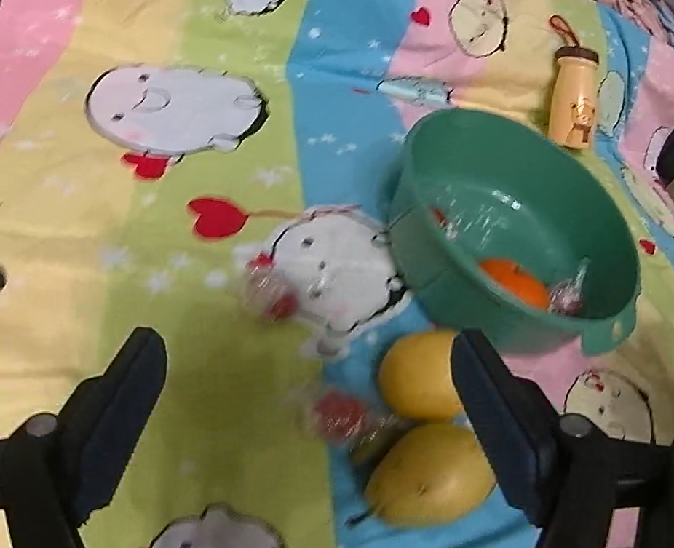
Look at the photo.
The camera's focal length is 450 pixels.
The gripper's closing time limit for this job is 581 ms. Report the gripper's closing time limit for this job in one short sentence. The gripper's closing time limit is 581 ms.
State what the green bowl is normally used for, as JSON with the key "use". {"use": "holding or washing food"}
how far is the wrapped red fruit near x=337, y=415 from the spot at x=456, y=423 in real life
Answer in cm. About 6.7 centimetres, straight-line.
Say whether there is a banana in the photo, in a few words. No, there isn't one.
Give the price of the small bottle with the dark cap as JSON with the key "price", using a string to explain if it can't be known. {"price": "can't tell from the photo"}
